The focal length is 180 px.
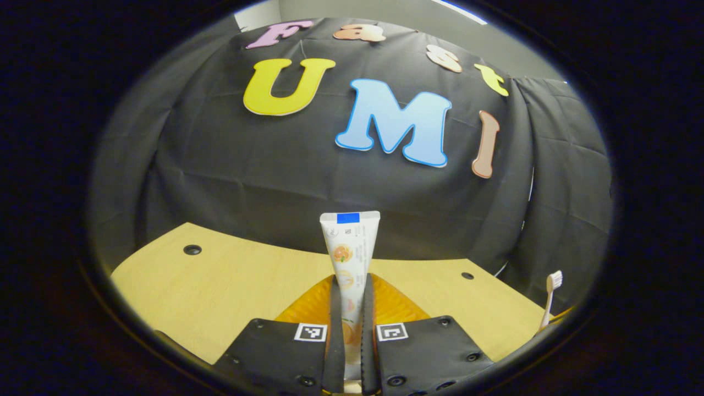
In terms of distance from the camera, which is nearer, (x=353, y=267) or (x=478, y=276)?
(x=353, y=267)

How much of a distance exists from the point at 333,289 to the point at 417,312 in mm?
60

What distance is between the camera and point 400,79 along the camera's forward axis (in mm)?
489

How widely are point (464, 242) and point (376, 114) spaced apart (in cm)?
69.7

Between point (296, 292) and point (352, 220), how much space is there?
33.4 centimetres

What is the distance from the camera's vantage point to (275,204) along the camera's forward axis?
1.801 ft

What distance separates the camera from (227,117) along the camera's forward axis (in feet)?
1.49

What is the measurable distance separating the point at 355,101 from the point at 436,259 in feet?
2.54

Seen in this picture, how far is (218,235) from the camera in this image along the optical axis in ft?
1.51

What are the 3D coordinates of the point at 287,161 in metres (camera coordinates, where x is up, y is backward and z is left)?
(0.154, -0.525, 0.207)

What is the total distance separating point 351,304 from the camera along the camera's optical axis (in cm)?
10.5

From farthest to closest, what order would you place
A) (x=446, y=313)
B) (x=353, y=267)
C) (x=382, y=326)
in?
(x=446, y=313)
(x=353, y=267)
(x=382, y=326)

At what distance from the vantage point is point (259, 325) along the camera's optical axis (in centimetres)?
5.6

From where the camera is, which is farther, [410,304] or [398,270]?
[398,270]

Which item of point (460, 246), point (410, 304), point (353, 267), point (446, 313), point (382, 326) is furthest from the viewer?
point (460, 246)

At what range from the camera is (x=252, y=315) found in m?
0.22

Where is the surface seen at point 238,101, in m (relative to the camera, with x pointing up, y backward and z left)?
(0.435, -0.445, 0.423)

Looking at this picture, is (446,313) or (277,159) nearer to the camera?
(446,313)

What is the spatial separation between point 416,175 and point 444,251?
39.6cm

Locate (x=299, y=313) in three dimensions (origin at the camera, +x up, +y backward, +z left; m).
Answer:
(-0.070, -0.078, 0.029)

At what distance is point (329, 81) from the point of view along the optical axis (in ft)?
1.55

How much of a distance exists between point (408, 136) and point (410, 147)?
0.156 feet

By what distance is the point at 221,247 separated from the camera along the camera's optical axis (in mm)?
405
